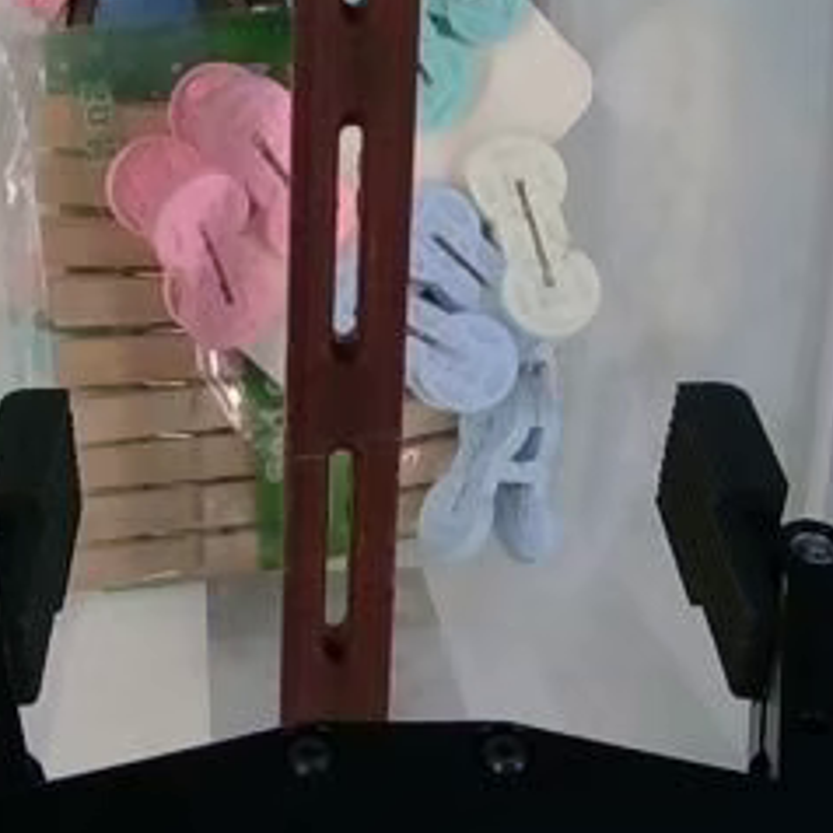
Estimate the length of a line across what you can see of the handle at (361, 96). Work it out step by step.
Real size ≈ 1.8 cm
Edge pixels: (290, 94), (413, 98)
Size in pixels = sqrt((413 - 290)^2 + (98 - 94)^2) = 123 px
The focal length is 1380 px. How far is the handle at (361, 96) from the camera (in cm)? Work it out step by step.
Distance = focal length * real size / size in pixels = 1380 * 1.8 / 123 = 20.2 cm
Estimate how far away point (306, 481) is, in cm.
21.1
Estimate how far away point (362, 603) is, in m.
0.22
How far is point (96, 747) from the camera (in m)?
0.38
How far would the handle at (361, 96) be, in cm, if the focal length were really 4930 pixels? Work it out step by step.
Distance = focal length * real size / size in pixels = 4930 * 1.8 / 123 = 72.1 cm
